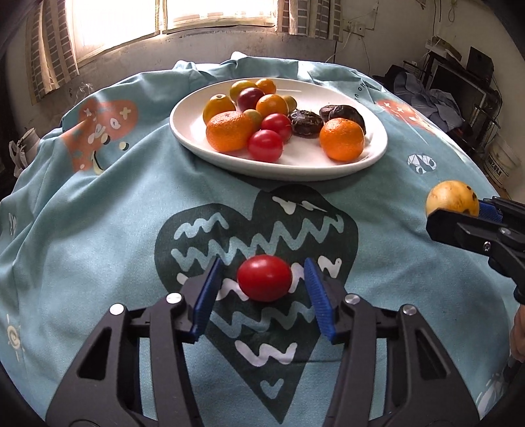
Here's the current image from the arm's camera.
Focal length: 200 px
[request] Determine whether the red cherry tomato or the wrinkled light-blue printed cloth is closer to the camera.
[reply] the red cherry tomato
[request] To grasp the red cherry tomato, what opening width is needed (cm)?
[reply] about 3.1 cm
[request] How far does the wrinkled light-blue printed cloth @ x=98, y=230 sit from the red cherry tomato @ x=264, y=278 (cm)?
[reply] about 14.7 cm
